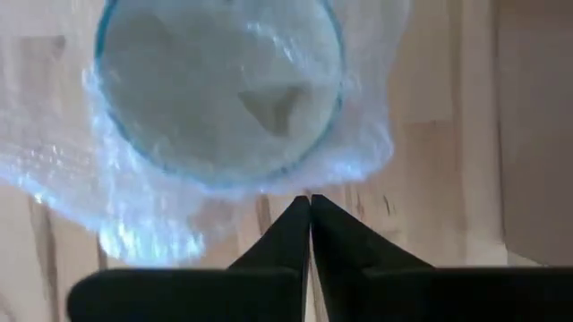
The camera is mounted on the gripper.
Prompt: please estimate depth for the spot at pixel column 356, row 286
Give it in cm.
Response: 6.1 centimetres

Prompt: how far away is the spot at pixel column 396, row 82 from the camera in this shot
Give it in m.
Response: 0.216 metres

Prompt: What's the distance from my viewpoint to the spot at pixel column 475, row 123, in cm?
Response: 22.5 centimetres

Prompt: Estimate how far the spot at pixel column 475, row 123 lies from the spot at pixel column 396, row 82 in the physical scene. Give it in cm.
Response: 7.3 centimetres

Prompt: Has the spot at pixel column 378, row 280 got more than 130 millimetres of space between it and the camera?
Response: no

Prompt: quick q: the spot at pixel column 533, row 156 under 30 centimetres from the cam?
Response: yes

